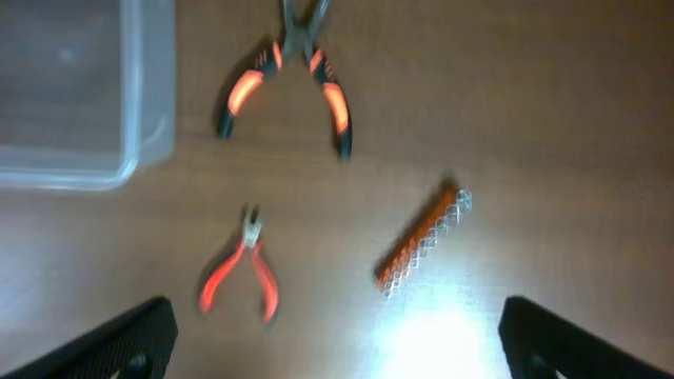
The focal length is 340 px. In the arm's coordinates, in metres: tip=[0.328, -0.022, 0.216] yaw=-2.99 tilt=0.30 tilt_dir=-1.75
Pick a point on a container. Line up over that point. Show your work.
Container: pixel (87, 48)
Spot straight below the gripper: (310, 191)
Gap right in the picture ~ -0.186 m
Gap up in the picture ~ 0.124 m
Picture right, in the arm's axes = (cos(yaw), sin(yaw)) = (cos(-2.99), sin(-2.99)) = (-0.989, -0.151)
Picture up, in the arm's axes = (-sin(yaw), cos(yaw)) = (0.151, -0.989)
Move = gap right * picture right + gap up * picture up = -0.186 * (-0.989, -0.151) + 0.124 * (0.151, -0.989) = (0.203, -0.095) m
Target = tip + move = (0.328, -0.022) + (0.203, -0.095) = (0.531, -0.117) m
Distance to move = sqrt(0.203**2 + (-0.095)**2) = 0.224 m
Lined up before moving (within 0.02 m)? 0.224 >= 0.02, so no
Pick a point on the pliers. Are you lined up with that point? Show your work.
Pliers: pixel (300, 32)
Spot straight below the gripper: (310, 191)
Gap right in the picture ~ -0.008 m
Gap up in the picture ~ 0.140 m
Picture right, in the arm's axes = (cos(yaw), sin(yaw)) = (cos(-2.99), sin(-2.99)) = (-0.989, -0.151)
Picture up, in the arm's axes = (-sin(yaw), cos(yaw)) = (0.151, -0.989)
Move = gap right * picture right + gap up * picture up = -0.008 * (-0.989, -0.151) + 0.140 * (0.151, -0.989) = (0.029, -0.137) m
Target = tip + move = (0.328, -0.022) + (0.029, -0.137) = (0.357, -0.159) m
Distance to move = sqrt(0.029**2 + (-0.137)**2) = 0.140 m
Lined up (within 0.02 m)? 0.140 >= 0.02, so no
